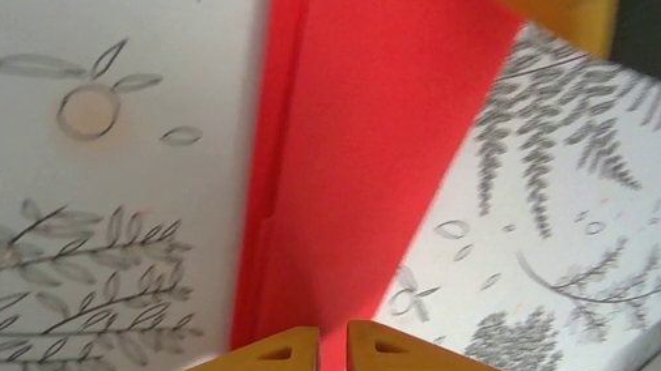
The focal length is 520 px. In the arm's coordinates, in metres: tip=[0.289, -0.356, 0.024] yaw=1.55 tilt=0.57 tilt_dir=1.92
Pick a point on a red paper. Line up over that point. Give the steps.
Red paper: pixel (361, 144)
Going straight down, the gripper lands at: (299, 313)
Gap right in the image ~ 0.014 m
Gap up in the image ~ 0.034 m
Image right, in the arm's axes = (cos(yaw), sin(yaw)) = (cos(1.55), sin(1.55)) = (0.021, 1.000)
Image up, in the arm's axes = (-sin(yaw), cos(yaw)) = (-1.000, 0.021)
Move = gap right * image right + gap up * image up = 0.014 * (0.021, 1.000) + 0.034 * (-1.000, 0.021) = (-0.034, 0.015) m
Goal = tip + move = (0.289, -0.356) + (-0.034, 0.015) = (0.255, -0.341) m
Length of the move = sqrt((-0.034)**2 + 0.015**2) = 0.037 m
Lined up already (within 0.02 m)? 0.037 >= 0.02, so no
